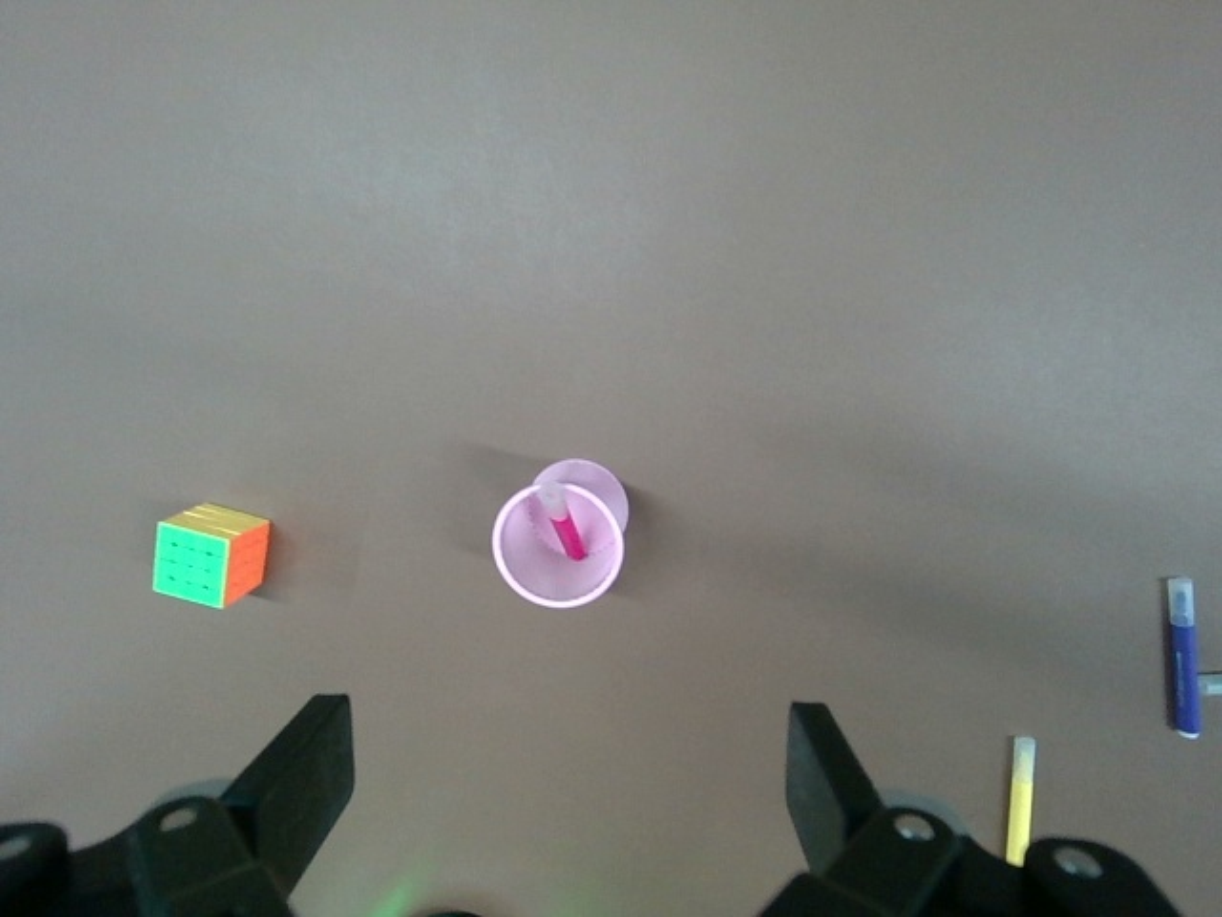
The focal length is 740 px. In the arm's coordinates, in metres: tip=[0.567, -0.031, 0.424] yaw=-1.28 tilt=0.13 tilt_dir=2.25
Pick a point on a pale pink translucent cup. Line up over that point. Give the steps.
Pale pink translucent cup: at (558, 547)
Where the gripper would land: (667, 471)
Error right in the image ≈ -0.088 m
Error up in the image ≈ -0.061 m
Image right, in the arm's axes = (cos(yaw), sin(yaw)) = (cos(-1.28), sin(-1.28)) = (0.287, -0.958)
Image up, in the arm's axes = (-sin(yaw), cos(yaw)) = (0.958, 0.287)
Move = error right * image right + error up * image up = -0.088 * (0.287, -0.958) + (-0.061) * (0.958, 0.287) = (-0.084, 0.067) m
Target = tip + move = (0.567, -0.031) + (-0.084, 0.067) = (0.483, 0.036) m
Distance to move = sqrt((-0.084)^2 + 0.067^2) = 0.107 m
Lined up to begin with (within 0.02 m)? 0.107 >= 0.02, so no
